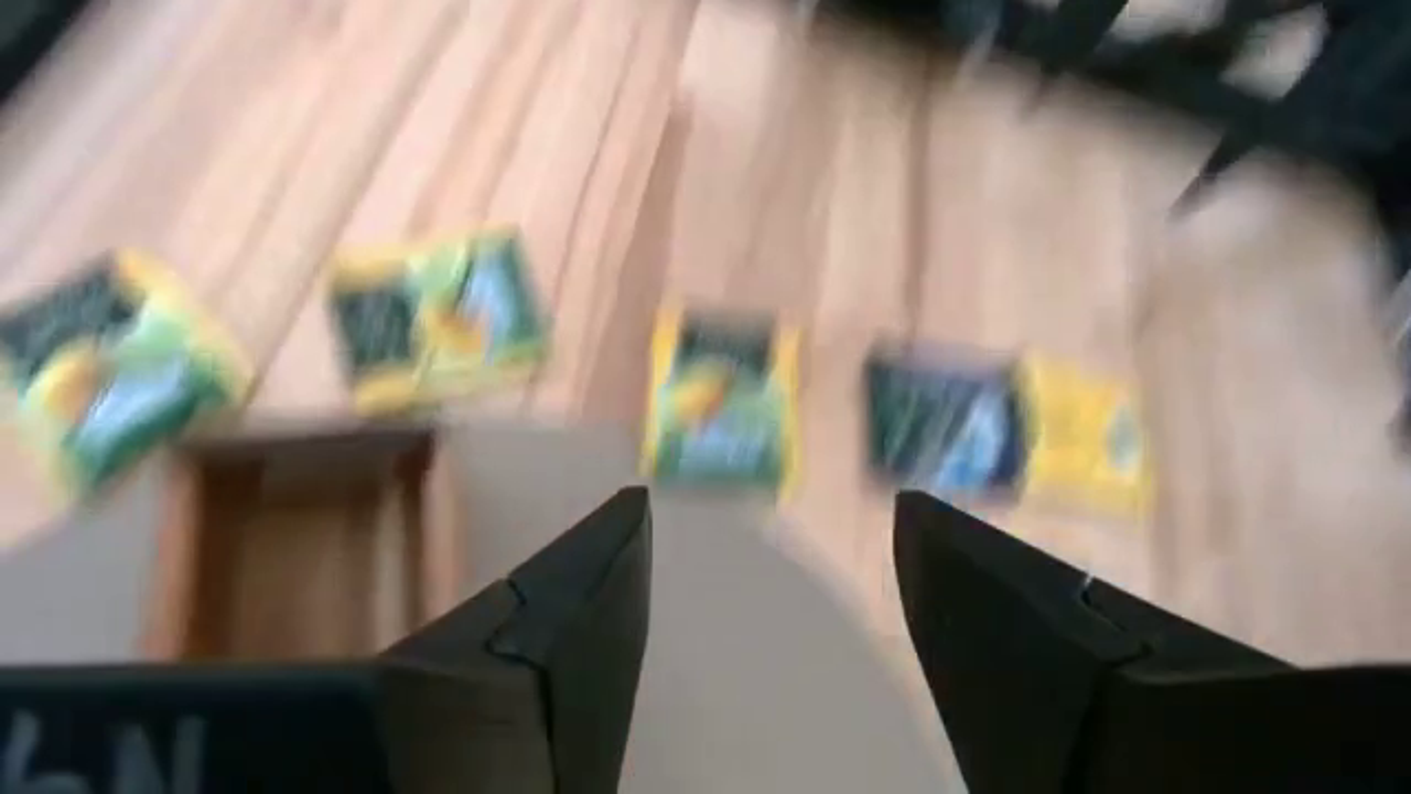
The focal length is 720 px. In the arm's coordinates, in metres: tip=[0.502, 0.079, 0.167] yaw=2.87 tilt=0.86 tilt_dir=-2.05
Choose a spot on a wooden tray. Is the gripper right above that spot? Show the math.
Wooden tray: at (311, 532)
Spot straight below the gripper: (633, 672)
Offset right in the picture ≈ -0.112 m
Offset up in the picture ≈ 0.039 m
Picture right, in the arm's axes = (cos(yaw), sin(yaw)) = (cos(2.87), sin(2.87)) = (-0.963, 0.268)
Picture up, in the arm's axes = (-sin(yaw), cos(yaw)) = (-0.268, -0.963)
Move = offset right × picture right + offset up × picture up = -0.112 × (-0.963, 0.268) + 0.039 × (-0.268, -0.963) = (0.097, -0.068) m
Goal = tip + move = (0.502, 0.079) + (0.097, -0.068) = (0.599, 0.011) m
Distance to move = √(0.097² + (-0.068)²) = 0.118 m
Lined up (within 0.02 m)? 0.118 ≥ 0.02, so no
